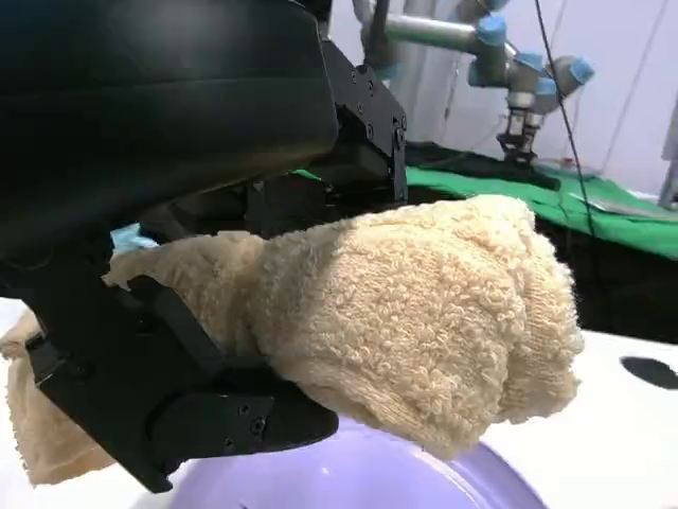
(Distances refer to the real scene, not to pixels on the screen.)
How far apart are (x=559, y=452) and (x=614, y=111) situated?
1.744m

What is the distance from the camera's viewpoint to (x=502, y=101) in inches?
67.60

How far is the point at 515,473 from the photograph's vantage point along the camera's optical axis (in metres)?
0.239

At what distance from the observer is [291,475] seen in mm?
251

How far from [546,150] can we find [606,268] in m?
1.035

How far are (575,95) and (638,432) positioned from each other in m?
1.646

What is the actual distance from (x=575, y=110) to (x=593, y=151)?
0.582 ft

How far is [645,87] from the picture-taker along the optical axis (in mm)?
1571

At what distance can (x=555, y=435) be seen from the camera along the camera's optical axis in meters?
0.320

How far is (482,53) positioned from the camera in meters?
1.041

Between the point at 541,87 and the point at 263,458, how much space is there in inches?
46.15

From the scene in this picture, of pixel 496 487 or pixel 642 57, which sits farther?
pixel 642 57

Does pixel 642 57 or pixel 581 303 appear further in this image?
pixel 642 57

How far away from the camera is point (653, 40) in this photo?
1525mm

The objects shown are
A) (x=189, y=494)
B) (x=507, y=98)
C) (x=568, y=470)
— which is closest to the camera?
(x=189, y=494)

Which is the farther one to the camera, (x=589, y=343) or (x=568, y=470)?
(x=589, y=343)

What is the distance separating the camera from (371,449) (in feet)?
0.910

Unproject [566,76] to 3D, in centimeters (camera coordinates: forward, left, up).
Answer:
(115.6, -62.1, 50.4)

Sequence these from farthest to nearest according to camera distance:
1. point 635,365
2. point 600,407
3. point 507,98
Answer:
point 507,98, point 635,365, point 600,407

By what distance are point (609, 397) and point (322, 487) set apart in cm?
28.6

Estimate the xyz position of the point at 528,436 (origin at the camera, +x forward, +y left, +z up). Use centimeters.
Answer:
(31.5, -14.0, -13.8)

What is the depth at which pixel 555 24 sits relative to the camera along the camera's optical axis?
62.19 inches

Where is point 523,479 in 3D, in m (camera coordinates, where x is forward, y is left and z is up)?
(0.235, -0.102, -0.128)
